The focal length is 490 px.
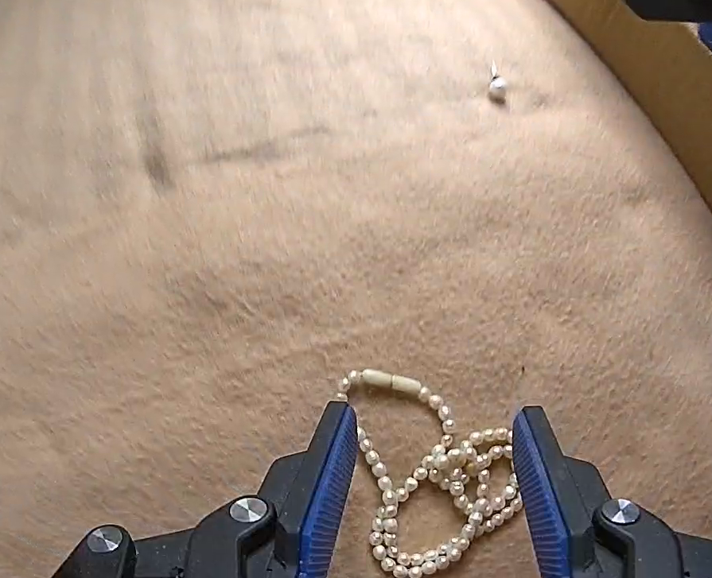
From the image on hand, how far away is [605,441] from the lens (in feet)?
0.497

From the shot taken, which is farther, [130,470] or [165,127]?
[165,127]

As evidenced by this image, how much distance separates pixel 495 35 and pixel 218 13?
14.1 cm

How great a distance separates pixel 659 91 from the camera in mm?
201

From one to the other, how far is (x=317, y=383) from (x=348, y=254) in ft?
0.148

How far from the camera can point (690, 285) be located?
183mm

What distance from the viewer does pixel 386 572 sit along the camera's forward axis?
0.421ft

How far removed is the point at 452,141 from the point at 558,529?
0.157 metres

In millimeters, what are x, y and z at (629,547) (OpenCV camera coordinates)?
(42, 42, 62)

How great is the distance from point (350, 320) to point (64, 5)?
0.234 meters

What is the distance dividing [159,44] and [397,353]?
17.3cm

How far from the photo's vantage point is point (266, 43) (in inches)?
7.84

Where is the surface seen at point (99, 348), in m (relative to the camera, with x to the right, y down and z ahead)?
(-0.083, 0.019, 0.142)

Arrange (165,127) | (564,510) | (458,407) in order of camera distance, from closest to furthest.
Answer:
(564,510)
(458,407)
(165,127)

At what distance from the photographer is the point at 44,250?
0.495ft

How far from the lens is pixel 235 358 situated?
14.7 centimetres

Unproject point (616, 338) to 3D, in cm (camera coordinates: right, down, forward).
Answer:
(9.8, 1.9, 16.7)

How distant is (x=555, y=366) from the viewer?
0.160m

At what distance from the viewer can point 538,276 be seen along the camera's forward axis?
17.2cm

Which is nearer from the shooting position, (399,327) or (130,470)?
(130,470)

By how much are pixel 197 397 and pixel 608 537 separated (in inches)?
4.60

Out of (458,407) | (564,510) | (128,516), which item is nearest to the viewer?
(564,510)

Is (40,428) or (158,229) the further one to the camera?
(158,229)
